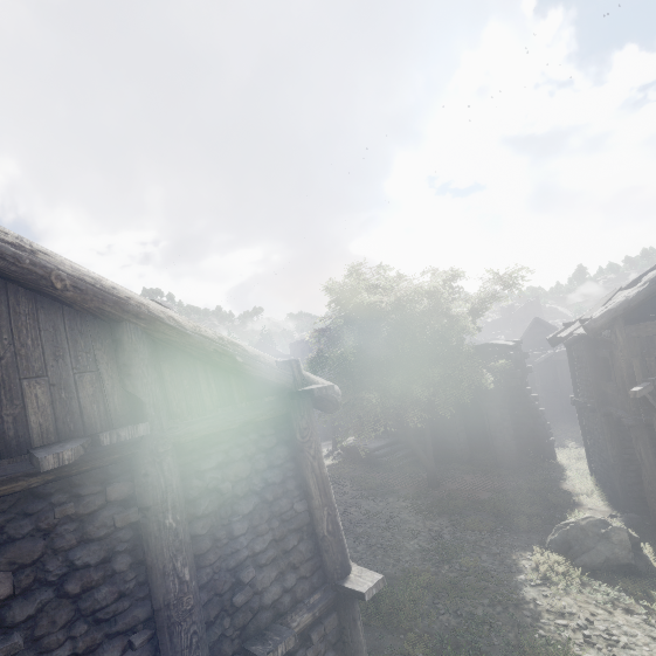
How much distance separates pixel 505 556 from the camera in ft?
39.0

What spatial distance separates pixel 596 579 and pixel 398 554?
5357 mm

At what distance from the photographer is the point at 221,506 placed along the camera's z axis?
16.1 feet

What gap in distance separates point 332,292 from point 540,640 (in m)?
11.9

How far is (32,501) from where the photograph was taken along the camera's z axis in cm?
360

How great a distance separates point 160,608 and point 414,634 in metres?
7.45

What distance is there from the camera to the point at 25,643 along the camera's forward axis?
3.36m

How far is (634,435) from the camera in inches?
493

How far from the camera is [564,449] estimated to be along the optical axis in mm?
24365

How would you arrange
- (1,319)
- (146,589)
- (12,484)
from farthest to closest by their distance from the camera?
(146,589) → (1,319) → (12,484)

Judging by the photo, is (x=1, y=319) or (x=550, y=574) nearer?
(x=1, y=319)

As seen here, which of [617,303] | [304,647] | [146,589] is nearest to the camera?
[146,589]

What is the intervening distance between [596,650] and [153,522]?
9.59 meters

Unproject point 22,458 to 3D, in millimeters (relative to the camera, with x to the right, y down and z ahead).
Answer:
(-2941, 1259, 3519)

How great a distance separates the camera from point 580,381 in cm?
1674

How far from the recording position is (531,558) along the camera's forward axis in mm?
11658

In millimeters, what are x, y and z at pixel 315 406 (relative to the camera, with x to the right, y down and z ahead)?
(-242, 1357, 6522)

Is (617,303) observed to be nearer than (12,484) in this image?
No

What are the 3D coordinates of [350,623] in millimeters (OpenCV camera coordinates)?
(316, 4442, 5758)

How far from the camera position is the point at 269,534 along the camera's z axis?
17.4 ft

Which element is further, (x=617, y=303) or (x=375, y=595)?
(x=617, y=303)

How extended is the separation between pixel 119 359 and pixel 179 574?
99.6 inches

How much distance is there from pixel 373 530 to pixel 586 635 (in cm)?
711
